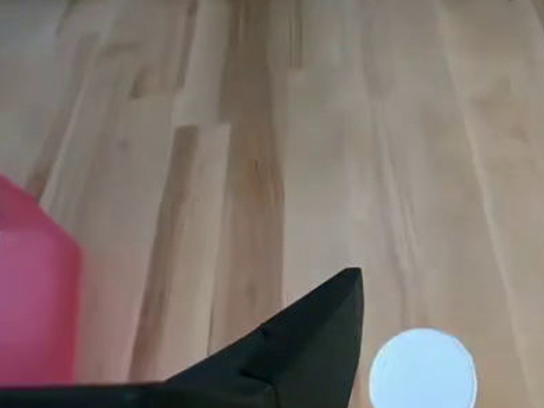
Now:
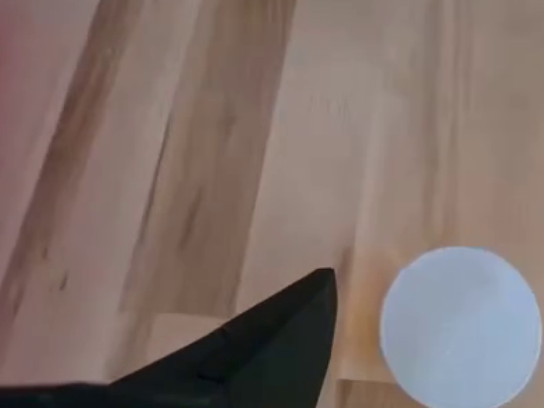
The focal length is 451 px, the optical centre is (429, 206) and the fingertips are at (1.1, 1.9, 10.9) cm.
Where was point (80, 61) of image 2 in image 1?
[148, 277]
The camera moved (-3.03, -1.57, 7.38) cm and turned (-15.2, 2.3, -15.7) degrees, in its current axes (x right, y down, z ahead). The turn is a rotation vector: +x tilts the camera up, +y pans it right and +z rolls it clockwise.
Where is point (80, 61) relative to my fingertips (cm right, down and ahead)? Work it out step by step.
Same point in image 1: (148, 277)
Lens distortion: small
Without the rotation = (148, 277) rotated by (15.2, -2.3, 15.7) degrees = (125, 73)
Parallax in x = 125 - 80 = 45 px
Pixels from centre = 125 - 429 = -304 px
Depth = (focal length * move right - pixels from centre * move ahead) / parallax = (451 * (-3.03) - (-304) * 7.38) / 45 = (-1366.53 - (-2243.52)) / 45 = 876.99 / 45 = 19.5 cm
Right of the camera ≈ -15.4 cm
Down from the camera ≈ -6.4 cm
From the fingertips = (right, down, depth) - fingertips = (-15.4, -6.4, 19.5) - (1.1, 1.9, 10.9) = (-16.5, -8.3, 8.6) cm
Between the fingers? no
